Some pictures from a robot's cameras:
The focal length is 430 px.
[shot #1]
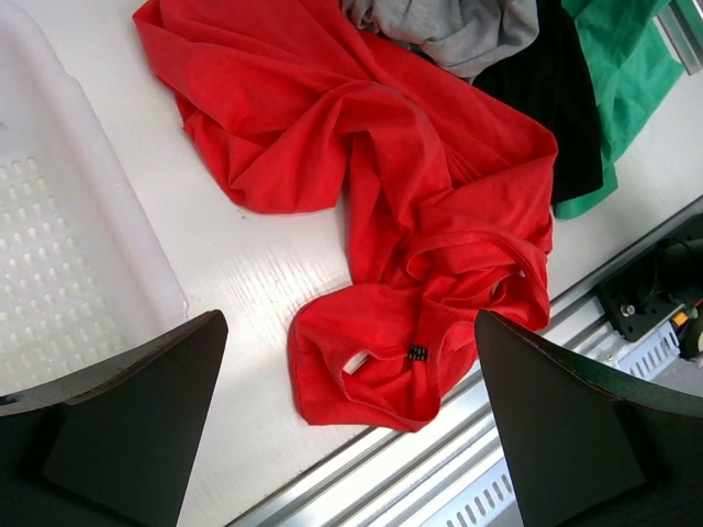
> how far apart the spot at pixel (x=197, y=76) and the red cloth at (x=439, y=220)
Around 21.4 cm
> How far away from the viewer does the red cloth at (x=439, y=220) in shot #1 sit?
Around 34.3 cm
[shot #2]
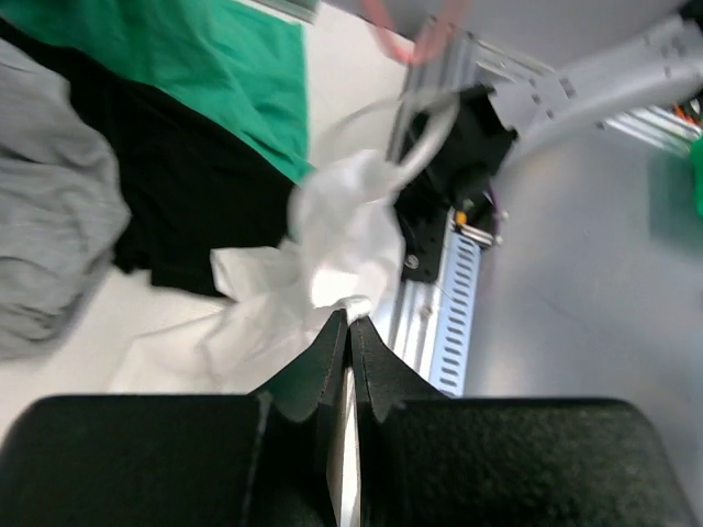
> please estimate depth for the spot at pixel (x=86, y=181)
Around 33.8 cm
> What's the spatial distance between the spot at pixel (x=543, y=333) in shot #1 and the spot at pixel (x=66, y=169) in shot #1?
Around 42.3 cm
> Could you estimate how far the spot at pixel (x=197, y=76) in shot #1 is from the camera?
Around 31.9 cm
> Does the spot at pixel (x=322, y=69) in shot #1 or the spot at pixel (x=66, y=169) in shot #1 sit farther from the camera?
The spot at pixel (x=322, y=69) in shot #1
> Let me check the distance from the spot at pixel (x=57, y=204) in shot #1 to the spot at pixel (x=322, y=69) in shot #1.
Around 22.1 cm
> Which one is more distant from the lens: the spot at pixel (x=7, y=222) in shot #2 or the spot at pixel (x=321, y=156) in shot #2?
The spot at pixel (x=321, y=156) in shot #2
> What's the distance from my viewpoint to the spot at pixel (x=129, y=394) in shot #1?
Around 8.7 cm
